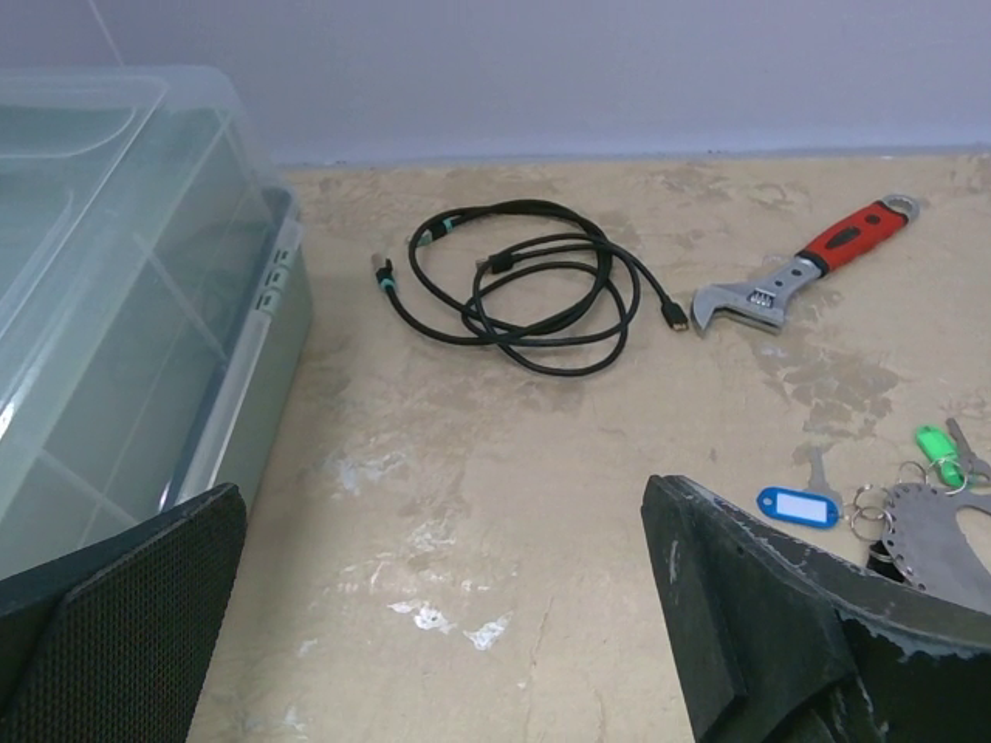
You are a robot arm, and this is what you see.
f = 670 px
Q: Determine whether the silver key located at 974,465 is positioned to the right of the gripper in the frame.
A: Yes.
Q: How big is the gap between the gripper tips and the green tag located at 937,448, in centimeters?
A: Around 42.8 centimeters.
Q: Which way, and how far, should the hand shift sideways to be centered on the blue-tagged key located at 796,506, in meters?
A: Right by 0.204 meters.
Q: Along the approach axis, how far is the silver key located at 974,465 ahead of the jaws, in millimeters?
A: Around 166 millimeters.
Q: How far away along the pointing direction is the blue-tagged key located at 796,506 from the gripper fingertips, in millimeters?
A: Around 138 millimeters.
